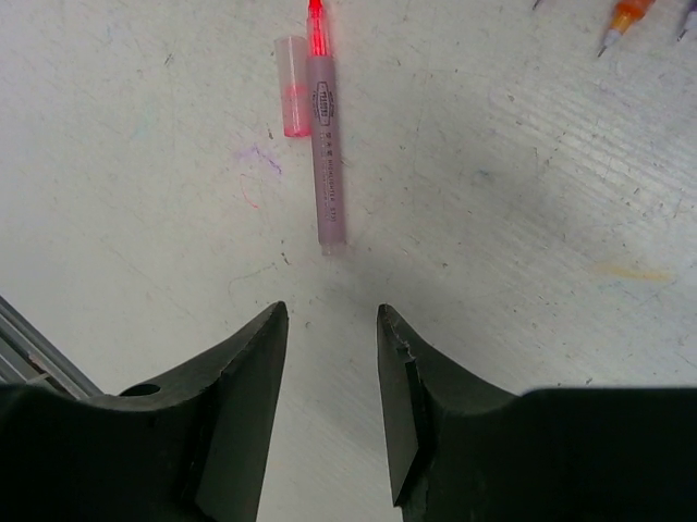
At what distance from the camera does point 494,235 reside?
0.166 m

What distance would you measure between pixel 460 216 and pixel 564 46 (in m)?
0.068

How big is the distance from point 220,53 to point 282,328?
13.4cm

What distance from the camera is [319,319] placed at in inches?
7.98

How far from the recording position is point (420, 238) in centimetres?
17.7

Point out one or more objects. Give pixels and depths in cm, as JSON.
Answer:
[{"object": "pink pen", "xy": [328, 163], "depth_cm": 17.6}]

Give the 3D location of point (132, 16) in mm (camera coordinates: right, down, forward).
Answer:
(-107, -124, 208)

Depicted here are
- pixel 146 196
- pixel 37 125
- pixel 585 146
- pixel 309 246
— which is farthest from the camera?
pixel 37 125

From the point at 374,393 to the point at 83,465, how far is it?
16.7 centimetres

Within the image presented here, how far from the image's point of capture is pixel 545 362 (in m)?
0.168

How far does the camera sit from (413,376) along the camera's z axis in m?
0.085

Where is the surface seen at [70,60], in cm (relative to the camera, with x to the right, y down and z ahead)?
(-15.1, -11.2, 22.8)

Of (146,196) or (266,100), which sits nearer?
(266,100)

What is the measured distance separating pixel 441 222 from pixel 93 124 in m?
0.196

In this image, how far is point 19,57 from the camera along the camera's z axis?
241mm

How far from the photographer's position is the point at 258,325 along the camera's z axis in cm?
12.1

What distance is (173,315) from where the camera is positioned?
0.237 m

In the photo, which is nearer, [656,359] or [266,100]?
[656,359]
